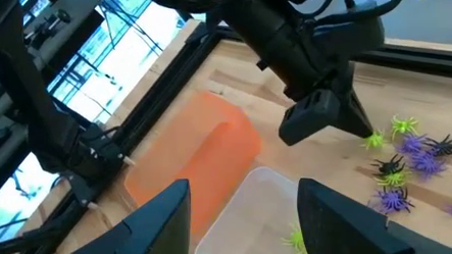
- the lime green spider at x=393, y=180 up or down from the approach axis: Down.
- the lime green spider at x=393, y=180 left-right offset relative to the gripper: 7 in to the right.
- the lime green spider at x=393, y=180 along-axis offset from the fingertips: 8 in.
